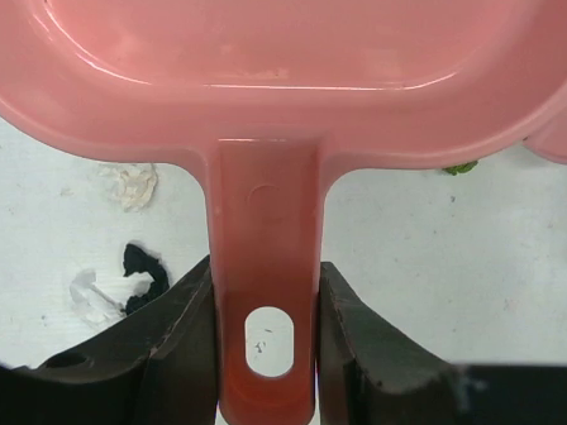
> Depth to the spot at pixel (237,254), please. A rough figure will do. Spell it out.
One hundred sixteen millimetres
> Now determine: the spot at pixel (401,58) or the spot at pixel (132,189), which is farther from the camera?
The spot at pixel (132,189)
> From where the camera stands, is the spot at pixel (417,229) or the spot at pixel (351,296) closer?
The spot at pixel (351,296)
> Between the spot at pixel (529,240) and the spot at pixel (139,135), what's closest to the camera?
The spot at pixel (139,135)
